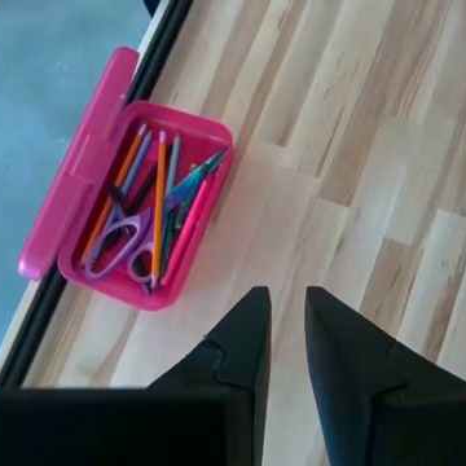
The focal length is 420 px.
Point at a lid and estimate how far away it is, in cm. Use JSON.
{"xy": [79, 170], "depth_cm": 33.5}
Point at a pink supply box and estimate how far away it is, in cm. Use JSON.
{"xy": [111, 122], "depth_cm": 36.0}
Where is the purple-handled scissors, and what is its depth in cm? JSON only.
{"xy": [137, 221], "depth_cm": 46.6}
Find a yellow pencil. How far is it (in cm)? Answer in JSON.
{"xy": [163, 146], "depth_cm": 48.4}
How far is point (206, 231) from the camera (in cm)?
47.8
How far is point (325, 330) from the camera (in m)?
0.083
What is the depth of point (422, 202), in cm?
45.4
